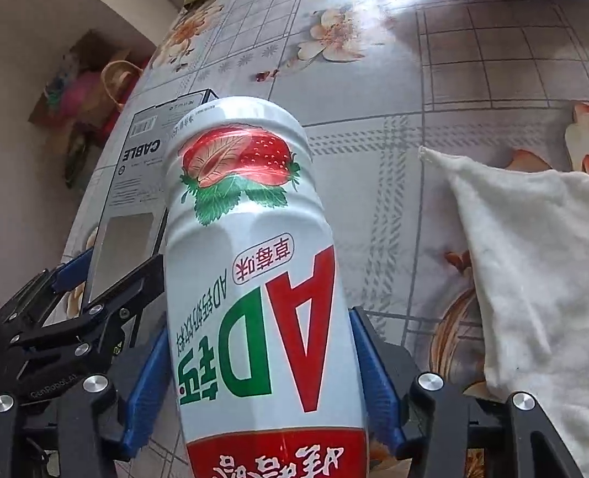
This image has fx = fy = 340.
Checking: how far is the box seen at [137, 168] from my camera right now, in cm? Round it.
21 cm
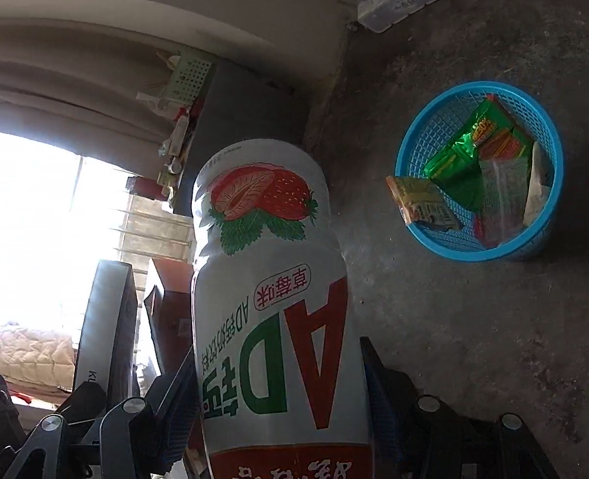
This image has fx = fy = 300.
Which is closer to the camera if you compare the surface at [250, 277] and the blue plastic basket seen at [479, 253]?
the surface at [250, 277]
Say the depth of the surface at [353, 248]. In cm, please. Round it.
79 cm
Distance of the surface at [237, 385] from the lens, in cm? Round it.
8 cm
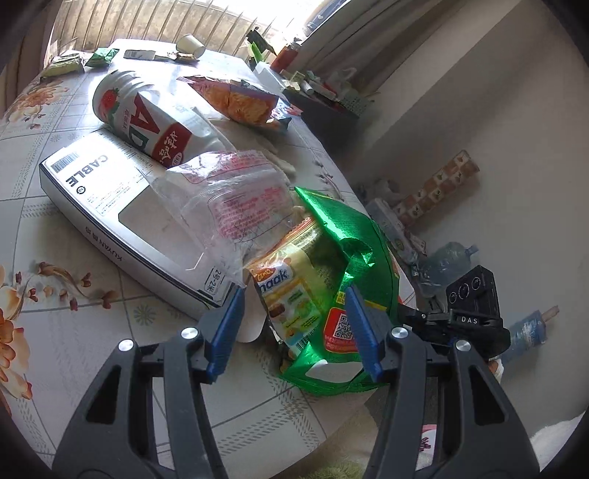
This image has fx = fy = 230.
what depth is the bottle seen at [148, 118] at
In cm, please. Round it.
14 cm
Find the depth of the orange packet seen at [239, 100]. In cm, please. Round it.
23 cm
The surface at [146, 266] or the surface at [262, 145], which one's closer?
the surface at [146, 266]
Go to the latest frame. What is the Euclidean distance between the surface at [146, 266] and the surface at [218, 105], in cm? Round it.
23 cm
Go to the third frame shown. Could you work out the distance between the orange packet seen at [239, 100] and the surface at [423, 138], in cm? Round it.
155 cm
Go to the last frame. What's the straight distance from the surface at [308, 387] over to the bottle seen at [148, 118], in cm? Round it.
25 cm
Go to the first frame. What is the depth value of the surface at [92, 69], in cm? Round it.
103 cm
